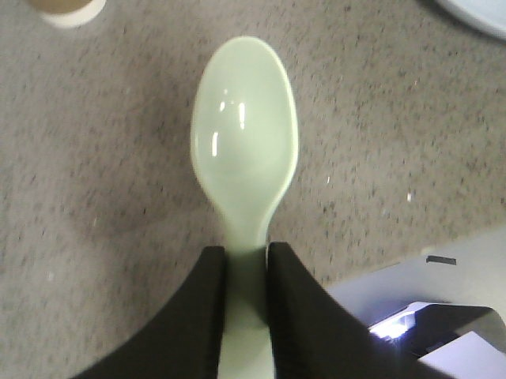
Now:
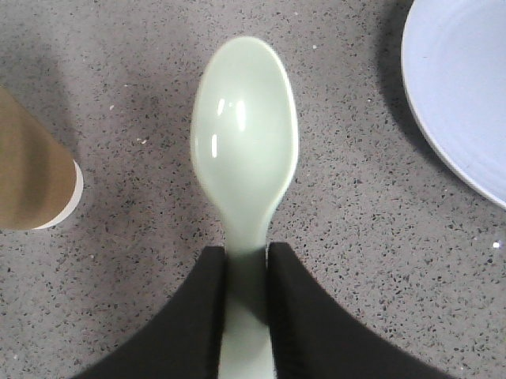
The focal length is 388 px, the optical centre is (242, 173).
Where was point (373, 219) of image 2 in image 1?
[357, 37]
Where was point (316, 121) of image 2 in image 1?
out of view
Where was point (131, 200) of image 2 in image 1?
[147, 11]
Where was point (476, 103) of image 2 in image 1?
out of view
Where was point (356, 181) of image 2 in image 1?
[345, 7]
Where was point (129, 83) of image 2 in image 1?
out of view
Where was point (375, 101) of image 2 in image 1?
out of view
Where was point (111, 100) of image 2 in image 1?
out of view
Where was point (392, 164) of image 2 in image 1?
out of view
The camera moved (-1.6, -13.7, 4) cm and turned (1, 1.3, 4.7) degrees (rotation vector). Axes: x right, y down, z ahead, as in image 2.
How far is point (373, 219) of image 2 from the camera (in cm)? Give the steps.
Match in image 1: (357, 37)
Lens distortion: small
Without the rotation = (357, 37) rotated by (-1, -1.3, -4.7) degrees = (336, 37)
Disparity in y = 37 - 219 = -182 px
Pixels from centre = 37 - 173 = -136 px
Depth = (focal length * move down - pixels from centre * move ahead) / disparity = (388 * (-13.7) - (-136) * 4) / (-182) = (-5315.6 - (-544)) / (-182) = -4771.6 / (-182) = 26.2 cm
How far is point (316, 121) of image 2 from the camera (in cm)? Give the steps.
Match in image 1: out of view, so can't triangulate
Estimated depth ≈ 28.6 cm
